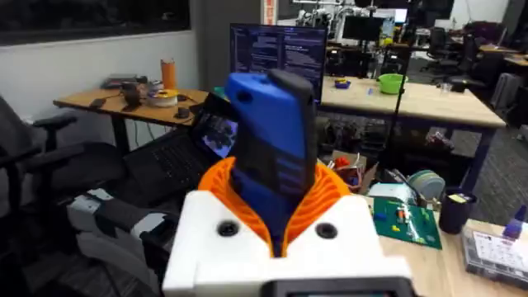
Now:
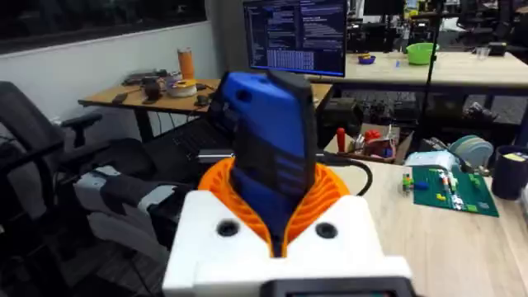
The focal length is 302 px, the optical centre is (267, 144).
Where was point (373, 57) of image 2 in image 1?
[348, 82]
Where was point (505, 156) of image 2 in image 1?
[450, 196]
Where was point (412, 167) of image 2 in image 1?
[374, 198]
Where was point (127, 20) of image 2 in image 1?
[108, 20]
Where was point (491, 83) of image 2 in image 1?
[451, 118]
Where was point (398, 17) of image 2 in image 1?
[374, 43]
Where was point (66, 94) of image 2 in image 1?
[41, 95]
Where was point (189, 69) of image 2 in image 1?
[171, 80]
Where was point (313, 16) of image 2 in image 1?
[295, 46]
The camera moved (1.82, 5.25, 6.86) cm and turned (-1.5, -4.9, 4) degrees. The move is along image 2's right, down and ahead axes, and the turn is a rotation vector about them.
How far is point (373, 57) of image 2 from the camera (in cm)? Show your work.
In image 1: (348, 82)
Lens distortion: small
With the camera's turn undone = (348, 82) rotated by (1.5, 4.9, -4) degrees = (372, 65)
Shift in y = 65 - 57 = 8 px, too small to triangulate
Depth ~ 238.8 cm
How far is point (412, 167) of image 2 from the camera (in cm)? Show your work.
In image 1: (374, 198)
Lens distortion: small
With the camera's turn undone = (374, 198) rotated by (1.5, 4.9, -4) degrees = (407, 183)
Shift in y = 183 - 167 = 16 px
Pixels from centre = 183 - 144 = 39 px
Depth = (focal length * move down - pixels from centre * move ahead) / shift = (302 * 5.25 - 39 * 6.86) / 16 = (1585.5 - 267.54) / 16 = 1317.96 / 16 = 82.4 cm
